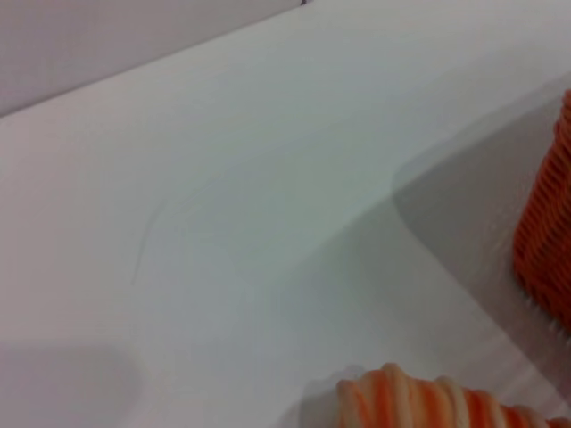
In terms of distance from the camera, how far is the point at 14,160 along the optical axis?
0.246 metres

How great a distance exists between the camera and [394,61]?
366 millimetres

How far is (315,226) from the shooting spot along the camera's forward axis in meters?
0.269

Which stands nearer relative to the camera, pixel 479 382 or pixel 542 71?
pixel 479 382

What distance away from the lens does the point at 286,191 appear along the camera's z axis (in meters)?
0.277

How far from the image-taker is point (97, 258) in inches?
9.08

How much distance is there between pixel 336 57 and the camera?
350 millimetres

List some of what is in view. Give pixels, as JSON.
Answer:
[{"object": "bread", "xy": [428, 402]}]

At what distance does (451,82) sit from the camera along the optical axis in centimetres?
37.1

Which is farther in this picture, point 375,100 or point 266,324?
point 375,100

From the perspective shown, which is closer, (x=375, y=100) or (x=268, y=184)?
(x=268, y=184)

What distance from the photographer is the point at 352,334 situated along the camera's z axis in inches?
9.59

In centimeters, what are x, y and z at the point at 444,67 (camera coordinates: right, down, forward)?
(11.4, -10.3, 37.9)

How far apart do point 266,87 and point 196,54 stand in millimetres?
44

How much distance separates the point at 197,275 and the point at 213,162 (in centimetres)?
6.4

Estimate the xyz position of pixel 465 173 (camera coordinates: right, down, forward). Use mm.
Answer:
(110, -26, 325)

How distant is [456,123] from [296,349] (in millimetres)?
194

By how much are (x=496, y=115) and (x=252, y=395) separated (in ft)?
0.838
